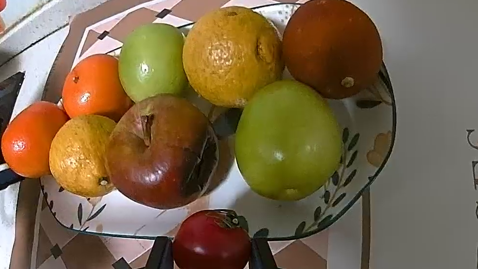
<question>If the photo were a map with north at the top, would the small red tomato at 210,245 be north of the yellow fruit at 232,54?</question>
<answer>no</answer>
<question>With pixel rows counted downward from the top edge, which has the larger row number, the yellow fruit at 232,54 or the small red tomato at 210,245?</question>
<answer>the small red tomato</answer>
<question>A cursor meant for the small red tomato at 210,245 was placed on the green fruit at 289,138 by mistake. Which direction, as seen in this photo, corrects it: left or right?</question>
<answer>left</answer>
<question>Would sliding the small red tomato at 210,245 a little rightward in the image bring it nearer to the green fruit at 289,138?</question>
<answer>yes</answer>
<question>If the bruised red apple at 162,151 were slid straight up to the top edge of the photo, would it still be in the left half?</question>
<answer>yes</answer>
